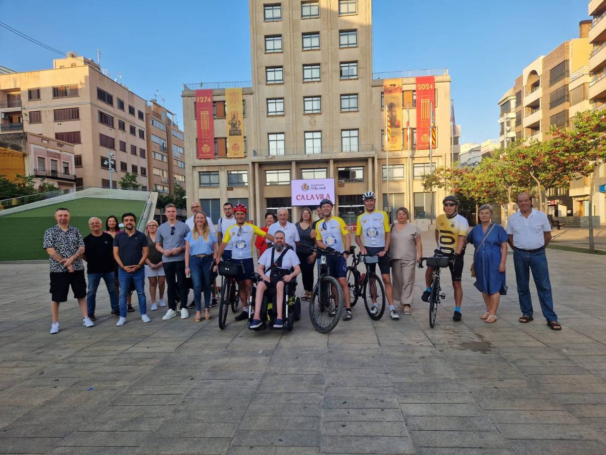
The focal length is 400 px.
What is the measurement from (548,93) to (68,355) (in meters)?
54.1

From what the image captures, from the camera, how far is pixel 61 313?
7598 mm

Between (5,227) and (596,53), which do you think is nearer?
(5,227)

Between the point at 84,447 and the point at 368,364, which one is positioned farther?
the point at 368,364

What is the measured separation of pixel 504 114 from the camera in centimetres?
5991

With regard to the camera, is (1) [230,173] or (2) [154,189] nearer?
(1) [230,173]

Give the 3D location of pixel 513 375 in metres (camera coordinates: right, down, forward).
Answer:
(2.12, 1.49, 3.99)

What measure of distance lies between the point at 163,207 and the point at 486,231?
5412 centimetres

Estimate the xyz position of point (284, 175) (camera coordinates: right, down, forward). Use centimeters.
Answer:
(-203, -560, 4234)

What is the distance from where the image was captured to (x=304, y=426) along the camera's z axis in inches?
121

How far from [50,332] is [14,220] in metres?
25.5

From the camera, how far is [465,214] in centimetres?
4969

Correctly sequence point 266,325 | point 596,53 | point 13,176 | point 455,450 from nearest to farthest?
point 455,450
point 266,325
point 596,53
point 13,176

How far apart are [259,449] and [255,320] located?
2.82 meters

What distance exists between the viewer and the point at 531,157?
20.9 metres

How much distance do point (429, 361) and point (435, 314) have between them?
1.56 metres

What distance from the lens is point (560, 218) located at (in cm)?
4012

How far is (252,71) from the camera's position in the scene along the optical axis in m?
41.7

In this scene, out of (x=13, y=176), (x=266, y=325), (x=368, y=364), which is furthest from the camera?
(x=13, y=176)

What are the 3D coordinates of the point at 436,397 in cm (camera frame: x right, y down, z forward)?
(119, 151, 353)

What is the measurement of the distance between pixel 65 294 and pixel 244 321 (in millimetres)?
2861

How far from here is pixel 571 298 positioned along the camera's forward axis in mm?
7688

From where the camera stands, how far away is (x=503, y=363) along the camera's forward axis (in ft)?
14.2
